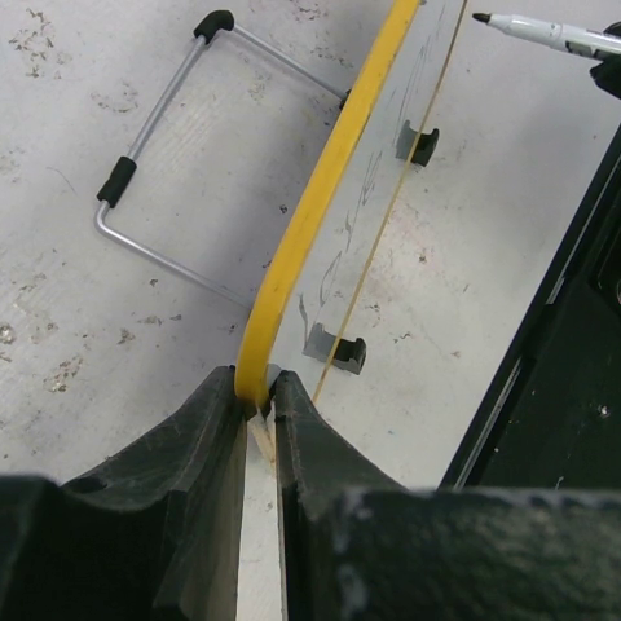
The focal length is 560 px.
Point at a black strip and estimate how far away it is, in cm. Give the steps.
Position in the image: (113, 188)
Edges: (106, 200), (131, 159)
Span in the image = √((131 − 106)² + (200 − 159)²) = 48 px
Actual span ≈ 2.6 cm
Distance = focal length × actual span ÷ span in the image = 560 × 2.6 ÷ 48 = 30.3 cm
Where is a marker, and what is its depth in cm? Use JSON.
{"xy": [575, 39], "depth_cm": 22.8}
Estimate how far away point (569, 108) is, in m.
0.485
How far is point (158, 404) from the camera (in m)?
0.289
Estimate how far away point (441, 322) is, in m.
0.385
